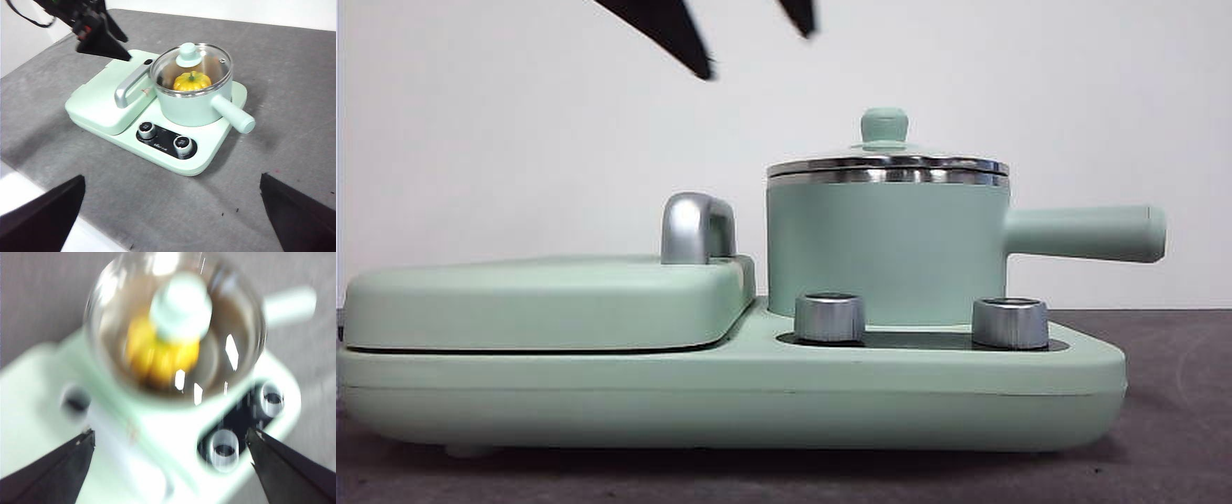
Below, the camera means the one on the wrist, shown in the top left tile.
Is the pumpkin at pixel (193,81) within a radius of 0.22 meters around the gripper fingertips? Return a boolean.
false

